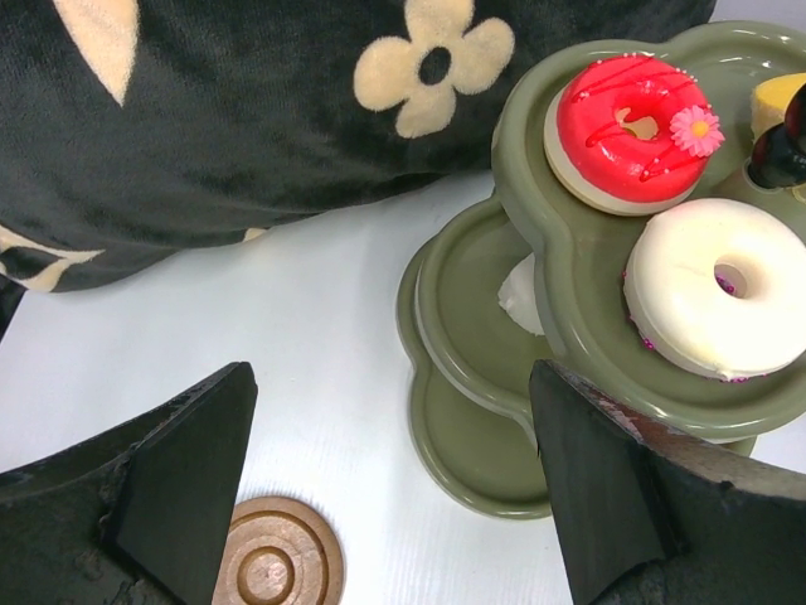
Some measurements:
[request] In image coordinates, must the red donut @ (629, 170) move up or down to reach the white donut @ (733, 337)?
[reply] down
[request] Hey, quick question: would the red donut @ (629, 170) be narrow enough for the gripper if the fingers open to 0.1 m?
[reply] Yes
